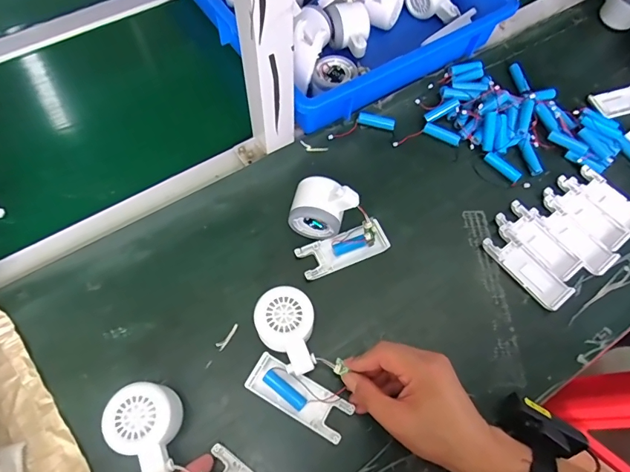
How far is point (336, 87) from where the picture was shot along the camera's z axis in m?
0.50

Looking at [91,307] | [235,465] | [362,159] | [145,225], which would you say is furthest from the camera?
[362,159]

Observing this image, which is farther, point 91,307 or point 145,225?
point 145,225

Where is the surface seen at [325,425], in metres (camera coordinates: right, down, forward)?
(0.010, 0.183, 0.398)

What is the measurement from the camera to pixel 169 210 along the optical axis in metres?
0.50

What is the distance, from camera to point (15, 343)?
1.387ft

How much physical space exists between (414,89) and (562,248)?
11.30 inches

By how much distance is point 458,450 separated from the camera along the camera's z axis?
0.34m

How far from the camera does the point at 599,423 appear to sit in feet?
3.08

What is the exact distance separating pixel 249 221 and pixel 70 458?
0.29 metres

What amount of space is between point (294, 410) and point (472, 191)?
1.118 ft

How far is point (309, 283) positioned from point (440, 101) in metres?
0.32

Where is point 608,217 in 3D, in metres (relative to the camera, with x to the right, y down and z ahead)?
(0.366, -0.024, 0.517)

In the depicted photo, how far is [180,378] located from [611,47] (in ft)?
2.67

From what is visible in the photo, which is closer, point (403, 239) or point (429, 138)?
point (403, 239)

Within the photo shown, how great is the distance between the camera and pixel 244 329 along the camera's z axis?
43.9 cm

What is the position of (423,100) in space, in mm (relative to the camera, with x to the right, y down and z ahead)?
(153, -191, 582)

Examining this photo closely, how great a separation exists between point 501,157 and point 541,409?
304 mm

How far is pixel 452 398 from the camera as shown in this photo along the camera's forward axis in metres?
0.36

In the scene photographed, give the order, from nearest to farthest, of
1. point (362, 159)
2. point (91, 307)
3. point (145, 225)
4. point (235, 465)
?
1. point (235, 465)
2. point (91, 307)
3. point (145, 225)
4. point (362, 159)

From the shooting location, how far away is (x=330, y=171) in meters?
0.53

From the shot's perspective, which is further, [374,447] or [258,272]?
[258,272]

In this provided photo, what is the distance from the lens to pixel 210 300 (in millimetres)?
453
